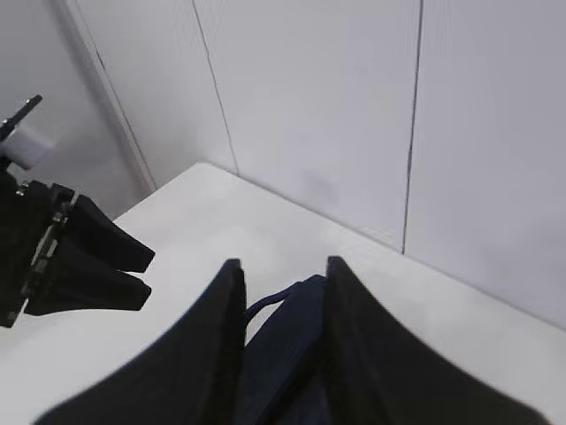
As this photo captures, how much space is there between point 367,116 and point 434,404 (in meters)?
0.431

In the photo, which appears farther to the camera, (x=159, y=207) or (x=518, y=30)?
(x=159, y=207)

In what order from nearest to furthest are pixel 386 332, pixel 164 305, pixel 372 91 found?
1. pixel 386 332
2. pixel 372 91
3. pixel 164 305

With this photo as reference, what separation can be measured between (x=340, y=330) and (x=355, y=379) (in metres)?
0.015

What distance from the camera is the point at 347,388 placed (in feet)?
0.279

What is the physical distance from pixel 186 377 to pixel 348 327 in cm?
3.3

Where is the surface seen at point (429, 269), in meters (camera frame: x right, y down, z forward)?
(0.161, 0.082, 0.487)

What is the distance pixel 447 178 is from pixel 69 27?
83.4cm

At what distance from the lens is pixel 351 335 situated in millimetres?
83

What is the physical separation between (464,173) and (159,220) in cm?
50.5

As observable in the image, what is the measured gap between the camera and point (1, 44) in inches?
32.76

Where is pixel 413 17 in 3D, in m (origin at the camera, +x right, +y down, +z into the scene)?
(0.110, -0.153, 0.375)

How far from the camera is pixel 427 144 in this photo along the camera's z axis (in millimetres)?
432

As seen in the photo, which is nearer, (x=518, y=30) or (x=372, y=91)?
(x=518, y=30)

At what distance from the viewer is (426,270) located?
48.7 cm

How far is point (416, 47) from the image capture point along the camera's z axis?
15.36 inches

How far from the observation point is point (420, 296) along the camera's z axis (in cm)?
47.4

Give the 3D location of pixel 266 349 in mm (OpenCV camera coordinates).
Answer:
(-16, 136, 387)

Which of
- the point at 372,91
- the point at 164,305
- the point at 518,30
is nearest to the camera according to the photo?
the point at 518,30

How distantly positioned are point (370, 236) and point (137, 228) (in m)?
0.413

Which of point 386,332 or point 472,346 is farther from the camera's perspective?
point 472,346

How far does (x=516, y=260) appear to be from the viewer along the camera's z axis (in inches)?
16.68

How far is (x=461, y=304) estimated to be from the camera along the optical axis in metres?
0.452
